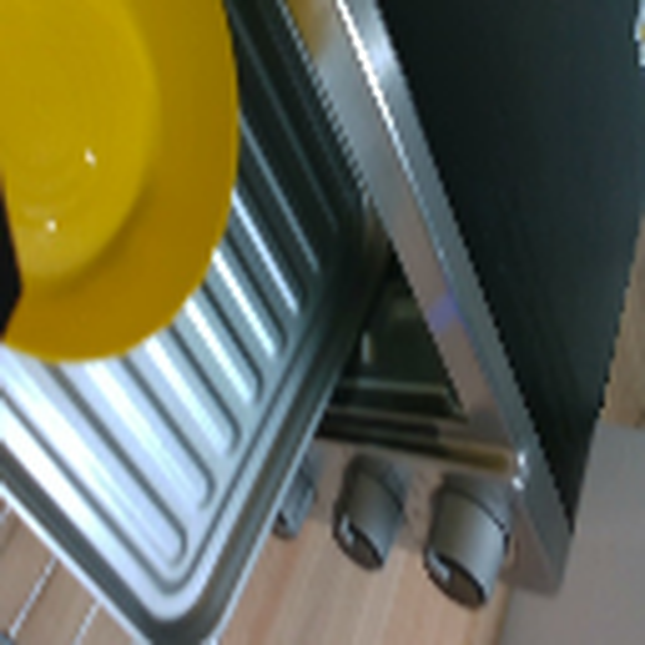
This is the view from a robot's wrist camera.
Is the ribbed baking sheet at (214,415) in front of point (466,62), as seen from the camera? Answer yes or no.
No
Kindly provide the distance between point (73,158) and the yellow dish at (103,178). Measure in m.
0.012
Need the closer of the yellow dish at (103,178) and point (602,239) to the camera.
yellow dish at (103,178)
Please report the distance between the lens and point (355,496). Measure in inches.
12.5
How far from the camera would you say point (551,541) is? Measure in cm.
27.3
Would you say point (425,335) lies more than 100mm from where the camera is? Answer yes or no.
Yes
